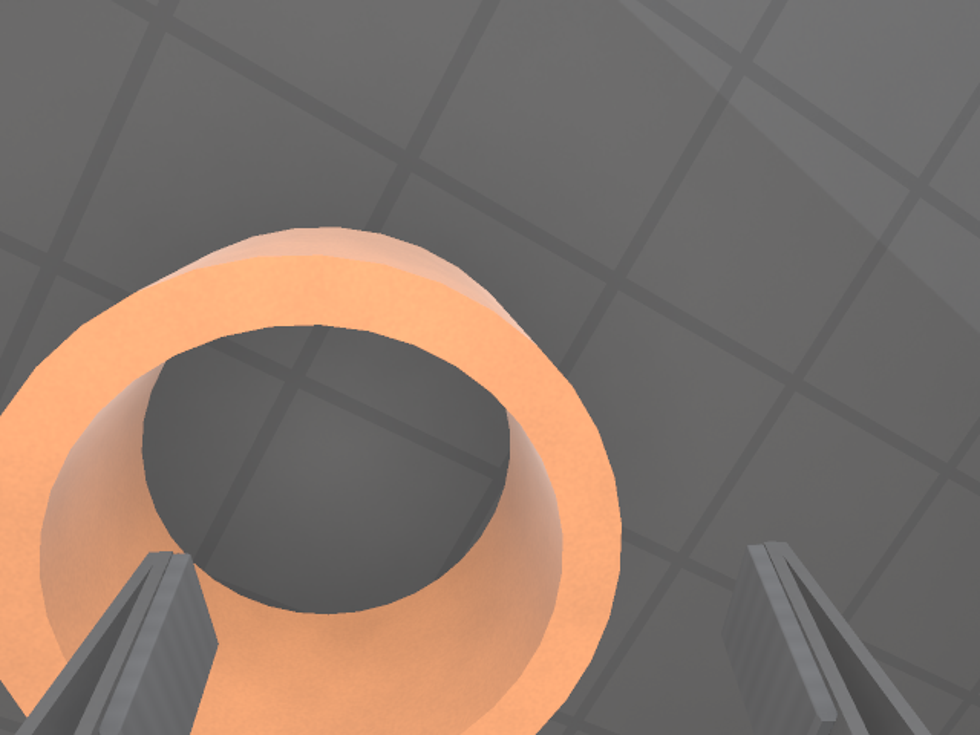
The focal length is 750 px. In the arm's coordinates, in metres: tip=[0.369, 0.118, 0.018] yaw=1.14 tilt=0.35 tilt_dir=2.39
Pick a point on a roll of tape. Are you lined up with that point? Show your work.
Roll of tape: at (279, 662)
Going straight down, the gripper lands at: (432, 416)
Gap right in the image ≈ -0.032 m
Gap up in the image ≈ -0.043 m
Image right, in the arm's axes = (cos(yaw), sin(yaw)) = (cos(1.14), sin(1.14)) = (0.418, 0.909)
Image up, in the arm's axes = (-sin(yaw), cos(yaw)) = (-0.909, 0.418)
Move = gap right · image right + gap up · image up = -0.032 · (0.418, 0.909) + (-0.043) · (-0.909, 0.418) = (0.026, -0.047) m
Target = tip + move = (0.369, 0.118) + (0.026, -0.047) = (0.395, 0.071) m
Length of the move = √(0.026² + (-0.047)²) = 0.054 m
Lined up (within 0.02 m)? 0.054 ≥ 0.02, so no
